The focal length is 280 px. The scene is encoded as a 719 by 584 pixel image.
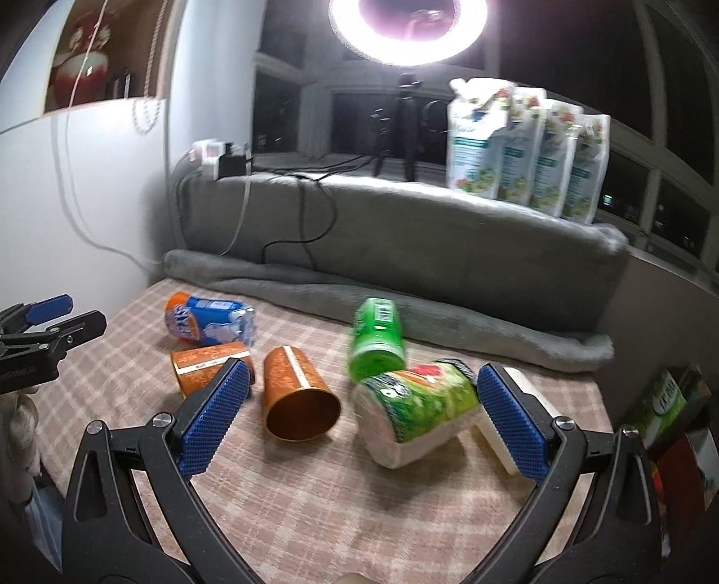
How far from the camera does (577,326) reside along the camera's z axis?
0.346 metres

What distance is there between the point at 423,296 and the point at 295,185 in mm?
259

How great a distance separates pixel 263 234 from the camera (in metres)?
0.451

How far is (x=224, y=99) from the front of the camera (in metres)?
0.546

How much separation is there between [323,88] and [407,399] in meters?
1.217

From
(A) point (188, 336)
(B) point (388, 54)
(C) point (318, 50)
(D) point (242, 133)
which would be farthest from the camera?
(C) point (318, 50)

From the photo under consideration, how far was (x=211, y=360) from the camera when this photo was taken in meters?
0.242

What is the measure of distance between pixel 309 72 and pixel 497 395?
1.280 m

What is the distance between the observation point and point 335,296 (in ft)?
1.330

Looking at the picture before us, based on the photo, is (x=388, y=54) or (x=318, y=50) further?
(x=318, y=50)

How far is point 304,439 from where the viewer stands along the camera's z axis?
23.5cm

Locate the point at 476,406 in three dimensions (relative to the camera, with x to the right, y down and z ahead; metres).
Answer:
(0.102, 0.110, 0.215)

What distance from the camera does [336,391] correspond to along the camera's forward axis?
0.300 meters

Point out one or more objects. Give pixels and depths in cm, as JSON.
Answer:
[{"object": "green cup", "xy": [377, 335], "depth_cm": 29.6}, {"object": "green-printed paper cup", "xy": [417, 409], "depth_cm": 19.1}, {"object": "blue-orange cup", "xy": [210, 319], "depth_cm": 30.5}, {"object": "white cup", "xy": [495, 443], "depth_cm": 20.8}]

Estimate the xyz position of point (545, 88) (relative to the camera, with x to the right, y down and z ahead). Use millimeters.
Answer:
(738, -783, 712)

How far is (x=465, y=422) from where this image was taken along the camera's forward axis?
211 mm

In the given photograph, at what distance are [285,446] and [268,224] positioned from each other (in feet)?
1.124

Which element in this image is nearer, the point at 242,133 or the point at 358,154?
the point at 242,133
